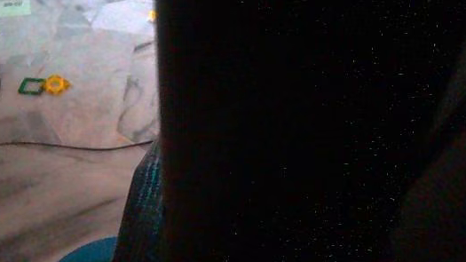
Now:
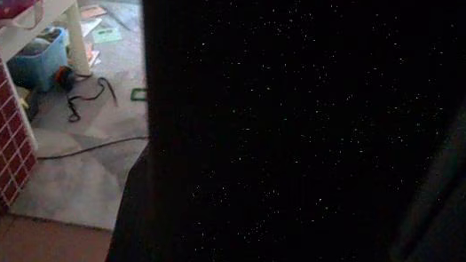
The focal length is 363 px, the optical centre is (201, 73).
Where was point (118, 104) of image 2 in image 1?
[1, 97]
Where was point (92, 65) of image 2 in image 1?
out of view
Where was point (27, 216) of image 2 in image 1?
out of view
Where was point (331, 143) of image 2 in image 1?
out of view
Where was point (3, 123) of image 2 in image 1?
out of view
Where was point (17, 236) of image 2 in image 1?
out of view
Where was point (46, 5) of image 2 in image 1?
out of view
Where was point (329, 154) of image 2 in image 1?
out of view
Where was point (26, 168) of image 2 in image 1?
out of view
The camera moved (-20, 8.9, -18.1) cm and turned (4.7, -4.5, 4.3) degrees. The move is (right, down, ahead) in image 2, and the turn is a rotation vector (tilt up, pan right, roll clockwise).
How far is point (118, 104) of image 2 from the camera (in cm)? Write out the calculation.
In image 1: (1, 97)
Lens distortion: small
With the camera's turn undone = (1, 97) rotated by (-4.7, 4.5, -4.3) degrees = (38, 139)
Disparity in x = 38 − 118 = -80 px
Pixels from centre = 38 − 201 = -163 px
Depth = (focal length × move right − pixels from centre × move ahead) ÷ disparity = (363 × (-20) − (-163) × (-18.1)) ÷ (-80) = (-7260 − 2950.3) ÷ (-80) = -10210.3 ÷ (-80) = 127.6 cm
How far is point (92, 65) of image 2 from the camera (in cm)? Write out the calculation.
In image 1: out of view, so can't triangulate
Depth by eye ≈ 146.2 cm
